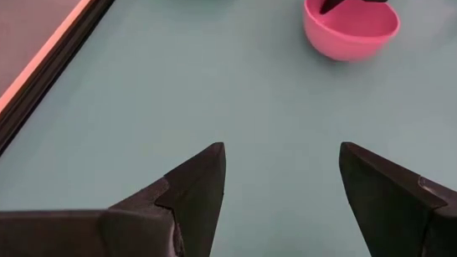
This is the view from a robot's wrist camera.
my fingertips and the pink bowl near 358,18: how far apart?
around 42.8 centimeters
